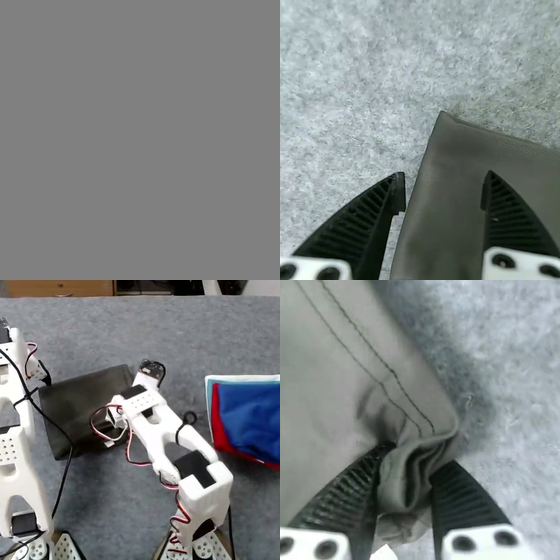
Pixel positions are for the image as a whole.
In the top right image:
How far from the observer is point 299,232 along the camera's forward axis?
181mm

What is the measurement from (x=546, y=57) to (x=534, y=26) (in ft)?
0.06

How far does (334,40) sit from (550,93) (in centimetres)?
11.9

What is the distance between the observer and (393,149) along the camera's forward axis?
6.27 inches

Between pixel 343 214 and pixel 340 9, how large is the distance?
96mm

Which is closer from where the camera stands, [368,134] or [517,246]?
[517,246]

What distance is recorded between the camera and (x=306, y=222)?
7.02 inches

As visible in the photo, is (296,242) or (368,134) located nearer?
(368,134)

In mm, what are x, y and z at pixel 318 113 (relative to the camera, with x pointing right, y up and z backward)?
(-57, 15, -148)

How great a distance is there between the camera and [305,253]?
7.9 centimetres

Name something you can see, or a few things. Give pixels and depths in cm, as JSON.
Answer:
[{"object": "shirt", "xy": [469, 157], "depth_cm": 15.4}]

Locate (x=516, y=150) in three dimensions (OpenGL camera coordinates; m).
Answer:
(0.055, -0.006, -0.154)

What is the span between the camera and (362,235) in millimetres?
89

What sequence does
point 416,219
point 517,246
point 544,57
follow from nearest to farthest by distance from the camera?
point 517,246, point 544,57, point 416,219

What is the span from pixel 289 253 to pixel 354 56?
0.15m

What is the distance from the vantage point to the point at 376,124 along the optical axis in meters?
0.15

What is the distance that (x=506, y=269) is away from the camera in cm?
7.3

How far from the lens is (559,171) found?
0.510 feet
